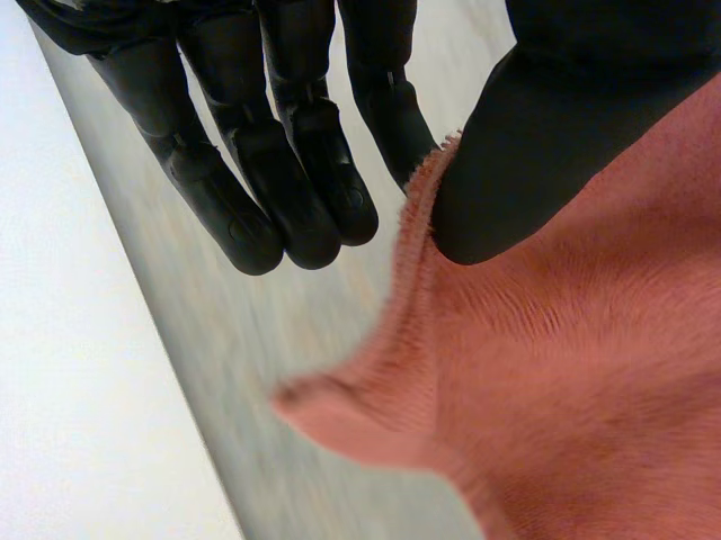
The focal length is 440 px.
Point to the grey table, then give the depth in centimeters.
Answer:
[282, 338], 54.1 centimeters

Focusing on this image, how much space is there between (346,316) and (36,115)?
50.2 cm

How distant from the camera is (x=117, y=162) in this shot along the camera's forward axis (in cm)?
61.6

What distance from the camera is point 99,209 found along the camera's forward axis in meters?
0.601

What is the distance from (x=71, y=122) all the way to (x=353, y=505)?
64.7 centimetres

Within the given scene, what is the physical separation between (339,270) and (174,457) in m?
0.297

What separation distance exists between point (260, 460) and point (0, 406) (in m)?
0.273

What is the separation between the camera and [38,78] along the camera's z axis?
2.037 feet

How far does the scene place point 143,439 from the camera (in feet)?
1.661

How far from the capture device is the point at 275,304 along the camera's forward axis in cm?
54.3

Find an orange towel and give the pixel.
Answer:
(564,395)

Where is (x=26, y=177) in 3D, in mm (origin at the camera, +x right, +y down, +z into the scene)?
(-415, -120, 542)

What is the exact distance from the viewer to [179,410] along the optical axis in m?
0.555

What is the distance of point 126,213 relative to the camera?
1.976 ft

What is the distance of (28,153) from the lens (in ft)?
1.828

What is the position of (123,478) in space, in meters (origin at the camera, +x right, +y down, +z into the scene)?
(-0.256, 0.220, 0.470)
